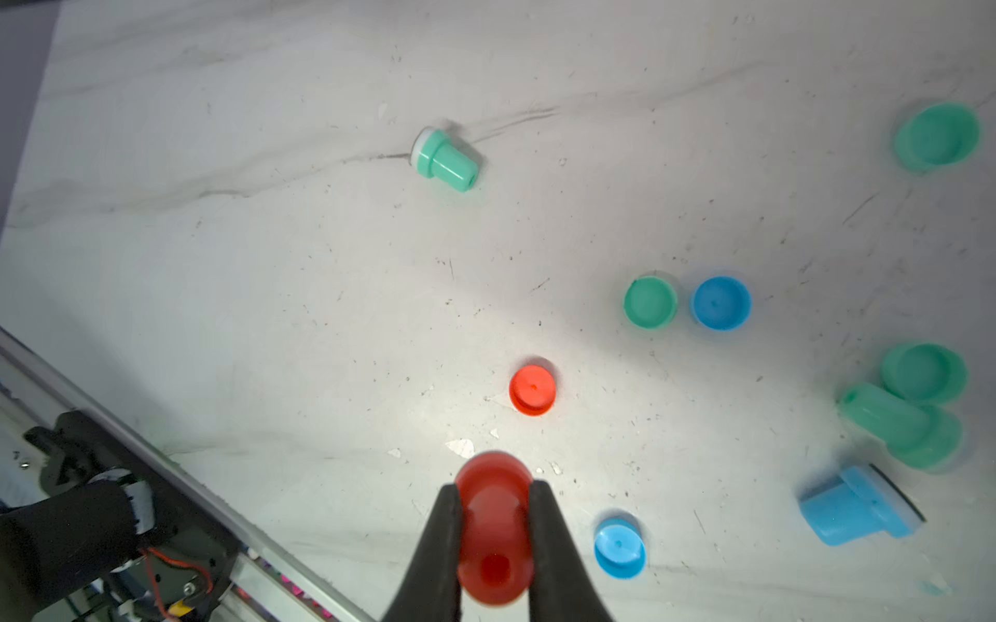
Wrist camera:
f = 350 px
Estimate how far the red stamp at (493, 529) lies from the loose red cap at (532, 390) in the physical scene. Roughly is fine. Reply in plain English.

The distance from the loose red cap at (532, 390) to the red stamp at (493, 529) is 130 mm.

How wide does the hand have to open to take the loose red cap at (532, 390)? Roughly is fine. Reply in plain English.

The real-world width of the loose red cap at (532, 390) is close to 28 mm.

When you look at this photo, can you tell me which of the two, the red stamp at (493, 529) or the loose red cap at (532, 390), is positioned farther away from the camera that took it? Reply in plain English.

Between the red stamp at (493, 529) and the loose red cap at (532, 390), the greater distance from the camera belongs to the loose red cap.

